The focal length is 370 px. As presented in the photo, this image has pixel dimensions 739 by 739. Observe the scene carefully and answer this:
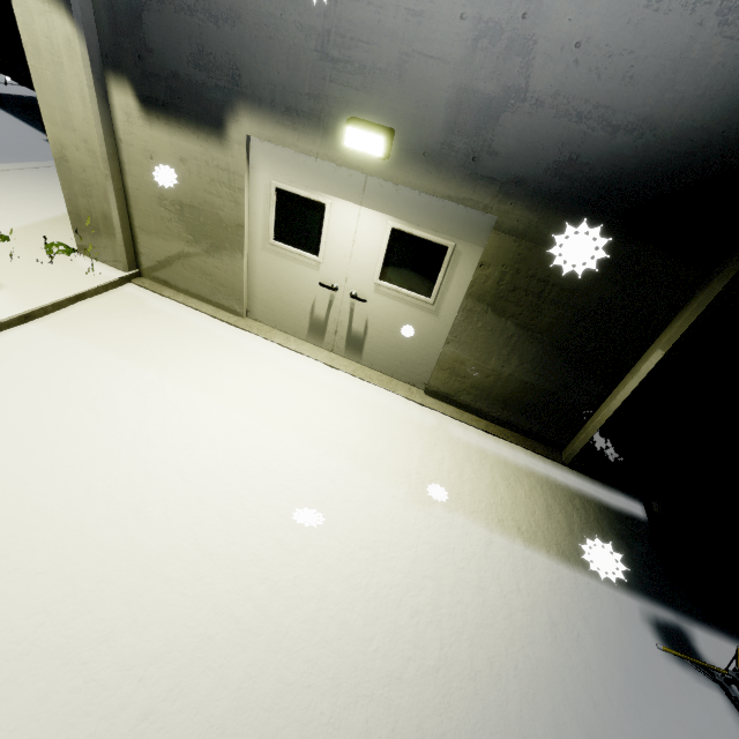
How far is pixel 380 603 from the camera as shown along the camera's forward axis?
307 centimetres

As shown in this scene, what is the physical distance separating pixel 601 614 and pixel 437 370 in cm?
302

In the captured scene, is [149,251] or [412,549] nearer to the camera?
[412,549]

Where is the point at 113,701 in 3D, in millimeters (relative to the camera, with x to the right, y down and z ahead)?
(-1591, 2065, 2299)

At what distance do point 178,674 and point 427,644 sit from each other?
179cm

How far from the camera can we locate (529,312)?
13.7 ft

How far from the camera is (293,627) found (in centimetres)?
280

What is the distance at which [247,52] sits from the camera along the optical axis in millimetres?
3814

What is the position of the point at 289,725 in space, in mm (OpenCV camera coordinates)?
(-518, 2299, 2385)

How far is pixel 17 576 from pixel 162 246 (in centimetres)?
447

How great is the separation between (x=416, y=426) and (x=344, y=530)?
1.73m

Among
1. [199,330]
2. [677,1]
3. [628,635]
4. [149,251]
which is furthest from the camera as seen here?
[149,251]

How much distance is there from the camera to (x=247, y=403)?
14.6ft

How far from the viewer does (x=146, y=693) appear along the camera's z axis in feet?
7.73

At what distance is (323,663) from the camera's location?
2676 millimetres

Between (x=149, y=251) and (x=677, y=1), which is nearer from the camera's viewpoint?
(x=677, y=1)

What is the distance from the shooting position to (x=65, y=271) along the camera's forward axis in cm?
549

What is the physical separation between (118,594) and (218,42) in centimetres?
521

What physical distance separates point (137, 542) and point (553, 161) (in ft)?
16.1

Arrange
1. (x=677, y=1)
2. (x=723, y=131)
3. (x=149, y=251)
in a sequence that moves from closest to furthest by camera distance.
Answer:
(x=677, y=1) → (x=723, y=131) → (x=149, y=251)

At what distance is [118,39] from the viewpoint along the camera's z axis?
4207 millimetres

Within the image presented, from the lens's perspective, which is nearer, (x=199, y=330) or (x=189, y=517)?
(x=189, y=517)

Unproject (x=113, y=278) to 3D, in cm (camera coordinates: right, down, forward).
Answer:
(-389, -138, 562)
